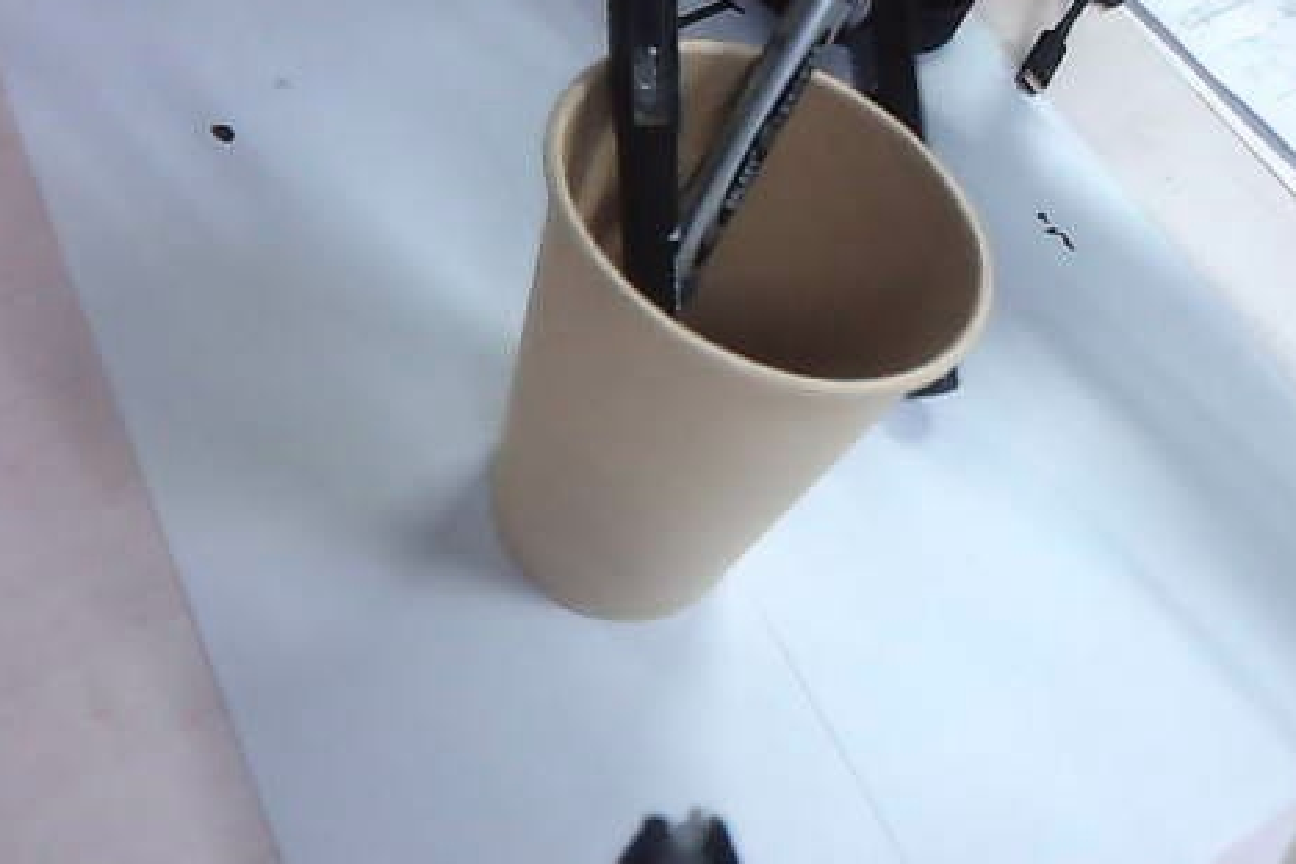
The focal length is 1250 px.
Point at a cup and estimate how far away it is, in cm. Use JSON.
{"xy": [657, 444], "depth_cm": 19.6}
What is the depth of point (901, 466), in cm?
30.5
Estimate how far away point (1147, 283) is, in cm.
39.5
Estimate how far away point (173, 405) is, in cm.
23.8
